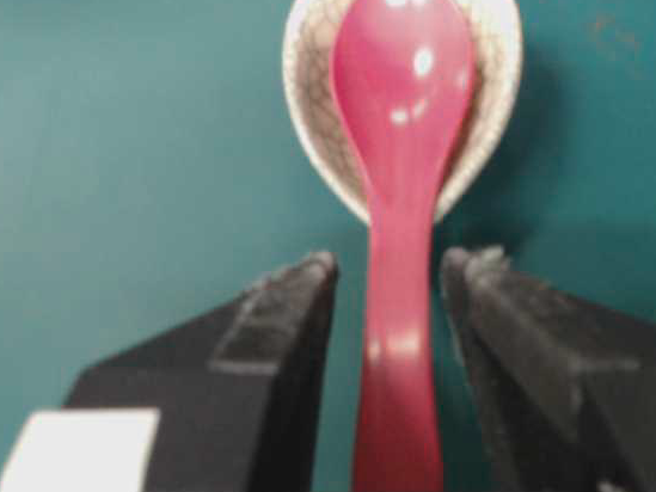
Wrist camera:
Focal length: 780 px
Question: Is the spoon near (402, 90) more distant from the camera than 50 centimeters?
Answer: No

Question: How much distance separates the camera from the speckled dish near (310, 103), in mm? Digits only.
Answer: 205

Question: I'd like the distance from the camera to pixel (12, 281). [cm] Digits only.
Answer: 21.6

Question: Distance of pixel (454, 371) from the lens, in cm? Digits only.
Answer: 19.1

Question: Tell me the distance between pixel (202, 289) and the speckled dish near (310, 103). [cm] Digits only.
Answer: 5.7

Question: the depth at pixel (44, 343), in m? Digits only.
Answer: 0.207

